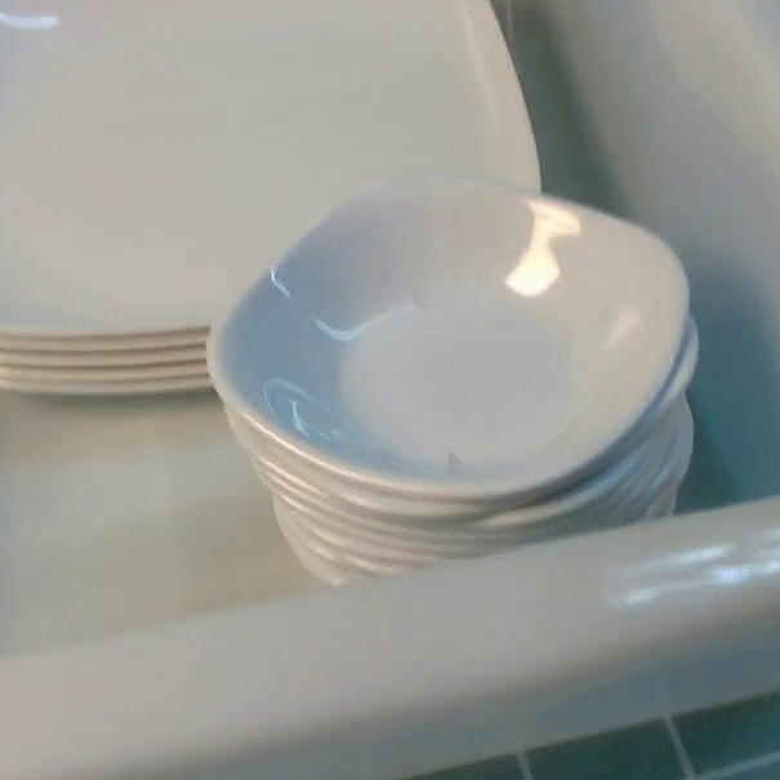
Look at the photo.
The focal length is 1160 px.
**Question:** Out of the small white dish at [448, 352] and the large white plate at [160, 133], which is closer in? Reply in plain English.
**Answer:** Pretty sure it's the small white dish.

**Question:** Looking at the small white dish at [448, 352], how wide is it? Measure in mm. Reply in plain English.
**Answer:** I'd put it at 121mm.

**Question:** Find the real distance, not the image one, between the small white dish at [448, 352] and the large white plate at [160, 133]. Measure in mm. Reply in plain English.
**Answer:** That's roughly 214mm.

